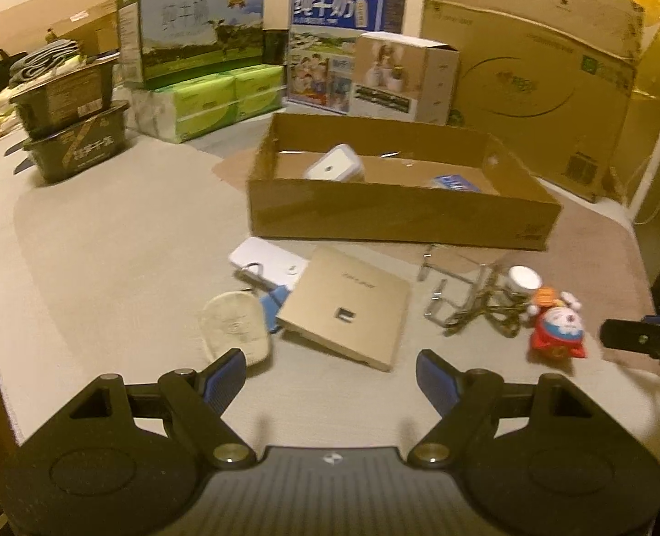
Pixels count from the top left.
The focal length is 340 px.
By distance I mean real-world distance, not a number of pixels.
The segment joining the spot at 508,409 and the spot at 242,253 has a length of 243 mm.
Of the spot at 544,223 and the spot at 467,359, the camera is farther from the spot at 544,223.
As for the spot at 303,146 and the spot at 242,253, the farther away is the spot at 303,146.
Seen from the camera, the spot at 273,216 lies at a depth of 314 mm.
Looking through the camera, the spot at 508,409 is about 83 mm away.
The image puts the spot at 178,62 at a depth of 478 mm.
